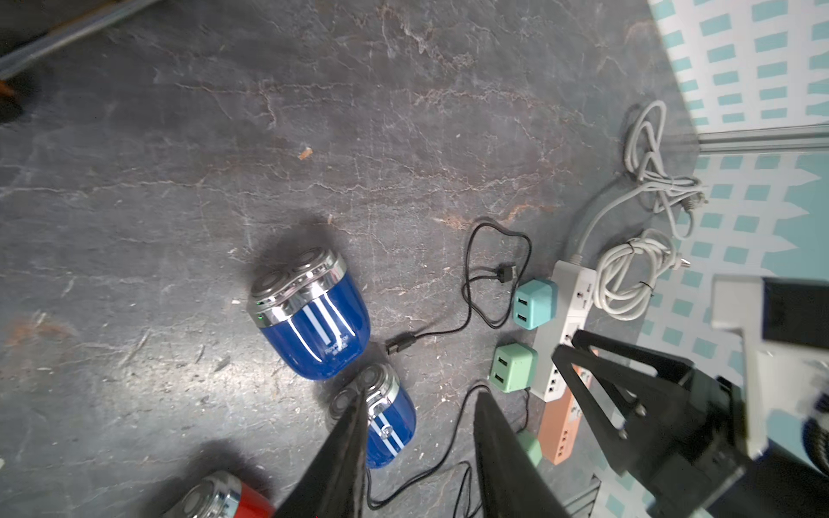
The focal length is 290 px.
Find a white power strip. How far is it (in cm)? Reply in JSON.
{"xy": [574, 277], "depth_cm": 33.6}
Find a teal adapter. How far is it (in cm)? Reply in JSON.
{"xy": [533, 303], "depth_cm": 30.0}
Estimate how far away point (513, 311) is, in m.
0.321
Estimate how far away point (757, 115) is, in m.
0.531
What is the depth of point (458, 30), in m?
0.213
